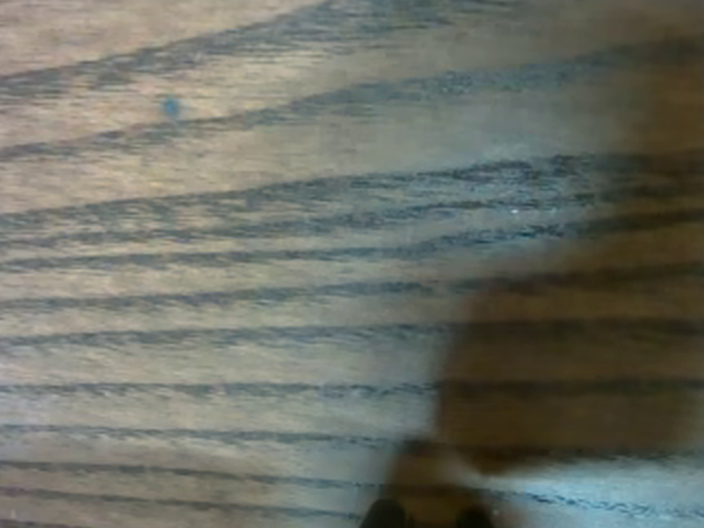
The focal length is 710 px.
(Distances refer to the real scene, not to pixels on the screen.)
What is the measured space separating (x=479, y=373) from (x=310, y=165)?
0.038 metres

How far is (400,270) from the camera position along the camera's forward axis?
10.2 cm

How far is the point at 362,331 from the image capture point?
10.6 centimetres

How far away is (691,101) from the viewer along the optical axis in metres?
0.082

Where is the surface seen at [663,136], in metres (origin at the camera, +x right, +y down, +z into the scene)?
(0.039, -0.016, 0.085)

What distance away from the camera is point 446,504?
109 millimetres

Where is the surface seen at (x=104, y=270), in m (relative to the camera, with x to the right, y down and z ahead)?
(-0.039, 0.001, 0.121)

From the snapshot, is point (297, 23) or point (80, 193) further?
point (80, 193)

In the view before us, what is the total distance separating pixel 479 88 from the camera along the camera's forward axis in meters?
0.092

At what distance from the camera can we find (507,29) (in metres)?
0.088

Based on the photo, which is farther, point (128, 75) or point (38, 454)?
point (38, 454)

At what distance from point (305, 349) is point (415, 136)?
0.121ft

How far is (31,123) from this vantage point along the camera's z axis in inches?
4.65

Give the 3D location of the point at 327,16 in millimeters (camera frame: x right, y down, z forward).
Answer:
(-3, -33, 97)

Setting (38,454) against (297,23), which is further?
(38,454)

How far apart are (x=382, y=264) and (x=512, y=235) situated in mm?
19

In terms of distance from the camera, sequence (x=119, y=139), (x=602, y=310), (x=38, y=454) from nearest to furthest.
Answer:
(x=602, y=310) → (x=119, y=139) → (x=38, y=454)

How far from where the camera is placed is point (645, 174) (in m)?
0.086

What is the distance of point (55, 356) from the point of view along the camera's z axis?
129mm

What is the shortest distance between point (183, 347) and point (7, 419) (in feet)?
0.138

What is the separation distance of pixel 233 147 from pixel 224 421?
1.76 inches

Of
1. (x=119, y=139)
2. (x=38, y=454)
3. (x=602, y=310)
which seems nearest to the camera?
(x=602, y=310)
